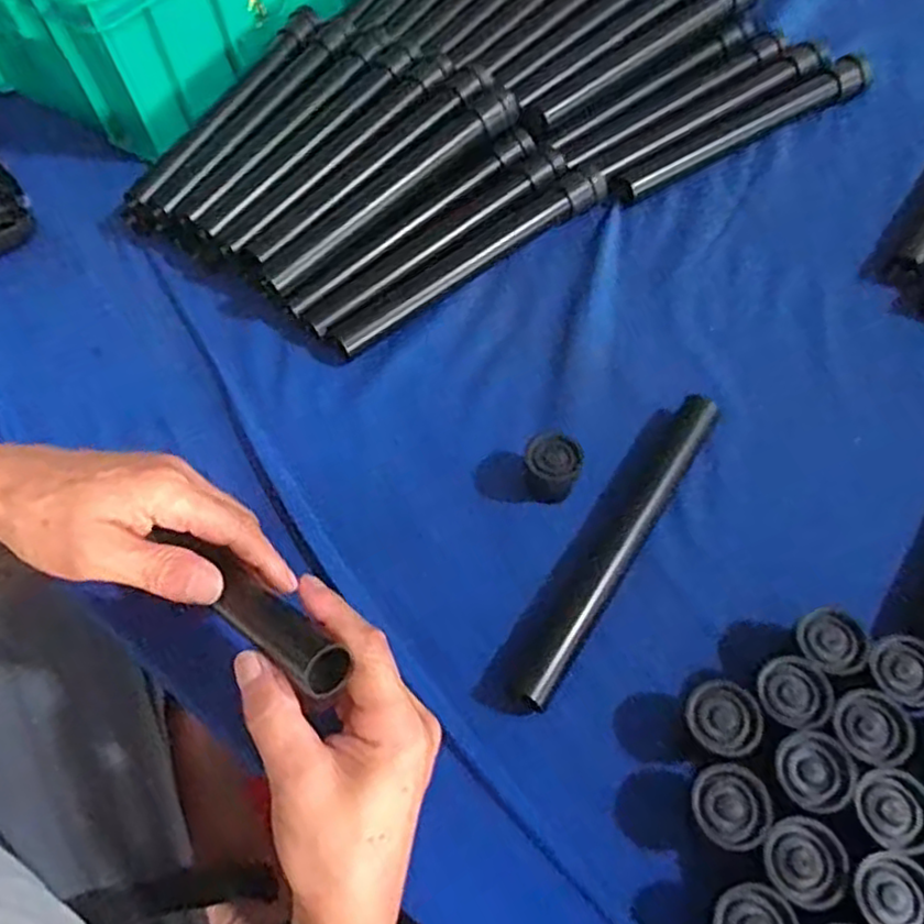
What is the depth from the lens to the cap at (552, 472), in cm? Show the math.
Opposite edges: (553, 431), (552, 504)
Physical size across the view ≈ 4.5 cm
Apparent size = sqrt((553 - 552)^2 + (504 - 431)^2) = 73 px
Focal length ≈ 730 px
Distance from the camera = focal length * physical size / apparent size = 730 * 4.5 / 73 = 45.0 cm
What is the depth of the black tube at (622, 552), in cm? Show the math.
Opposite edges: (702, 397), (521, 700)
Physical size across the view ≈ 20.9 cm
Apparent size = sqrt((702 - 521)^2 + (700 - 397)^2) = 353 px
Distance from the camera = focal length * physical size / apparent size = 730 * 20.9 / 353 = 43.2 cm
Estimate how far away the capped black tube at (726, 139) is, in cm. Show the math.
Opposite edges: (615, 193), (867, 66)
Physical size across the view ≈ 23.1 cm
Apparent size = sqrt((867 - 615)^2 + (193 - 66)^2) = 282 px
Distance from the camera = focal length * physical size / apparent size = 730 * 23.1 / 282 = 59.8 cm
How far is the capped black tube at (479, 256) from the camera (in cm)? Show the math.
Opposite edges: (337, 342), (604, 175)
Physical size across the view ≈ 23.9 cm
Apparent size = sqrt((604 - 337)^2 + (342 - 175)^2) = 315 px
Distance from the camera = focal length * physical size / apparent size = 730 * 23.9 / 315 = 55.4 cm
